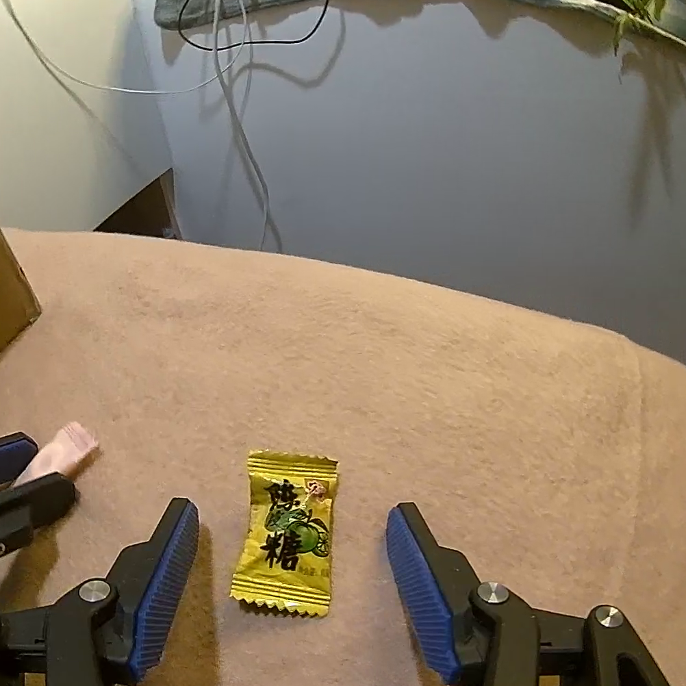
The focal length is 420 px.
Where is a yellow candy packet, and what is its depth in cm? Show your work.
Position in the image: (283, 568)
Edges: (249, 527), (331, 538)
Apparent size = √((331 - 249)² + (538 - 527)²) = 83 px
Real size ≈ 2.4 cm
Depth = focal length · real size / apparent size = 420 · 2.4 / 83 = 12.1 cm
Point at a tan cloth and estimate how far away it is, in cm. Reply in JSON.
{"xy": [584, 466], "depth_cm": 12.3}
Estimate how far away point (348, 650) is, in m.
0.103
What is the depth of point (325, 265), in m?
0.199
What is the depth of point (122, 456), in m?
0.146
